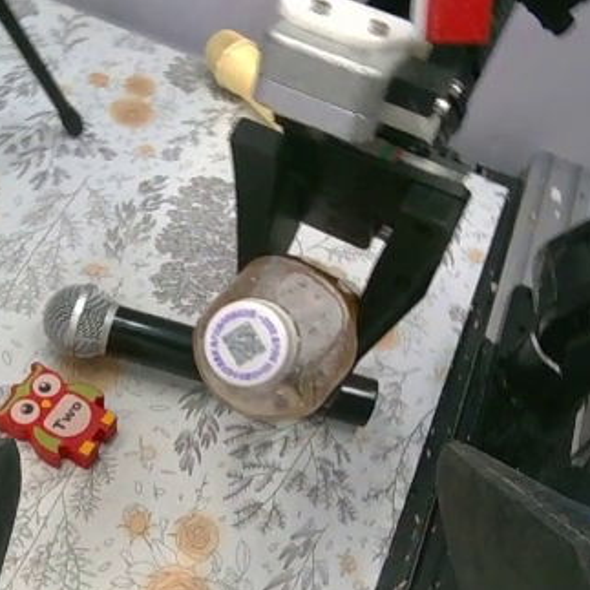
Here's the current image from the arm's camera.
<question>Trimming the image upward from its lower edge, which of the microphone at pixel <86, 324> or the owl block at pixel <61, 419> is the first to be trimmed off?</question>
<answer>The owl block.</answer>
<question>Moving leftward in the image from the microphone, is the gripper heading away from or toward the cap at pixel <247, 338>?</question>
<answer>Away from.</answer>
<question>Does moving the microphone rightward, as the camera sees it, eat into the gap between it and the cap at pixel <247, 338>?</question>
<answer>Yes.</answer>
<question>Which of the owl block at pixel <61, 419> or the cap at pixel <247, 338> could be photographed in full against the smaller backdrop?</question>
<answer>The cap.</answer>
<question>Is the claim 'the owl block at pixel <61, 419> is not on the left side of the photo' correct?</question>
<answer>No.</answer>
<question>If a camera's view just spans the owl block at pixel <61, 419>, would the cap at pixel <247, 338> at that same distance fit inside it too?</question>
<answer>Yes.</answer>
